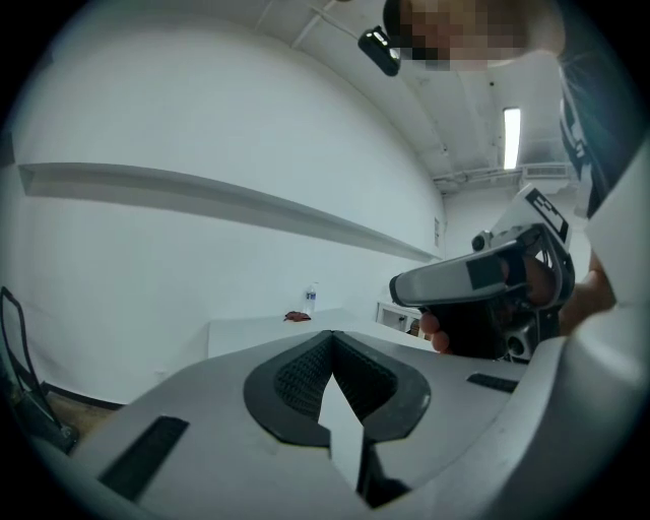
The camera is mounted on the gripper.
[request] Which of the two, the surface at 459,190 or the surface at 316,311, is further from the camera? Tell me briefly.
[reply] Farther: the surface at 459,190
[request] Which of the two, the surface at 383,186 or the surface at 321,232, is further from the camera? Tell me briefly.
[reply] Farther: the surface at 383,186
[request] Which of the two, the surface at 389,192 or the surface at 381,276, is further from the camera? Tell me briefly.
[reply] Farther: the surface at 381,276
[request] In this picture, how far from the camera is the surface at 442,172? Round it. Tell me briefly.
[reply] About 2.0 metres from the camera.
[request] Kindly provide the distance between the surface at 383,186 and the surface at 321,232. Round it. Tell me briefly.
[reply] About 0.7 metres apart.
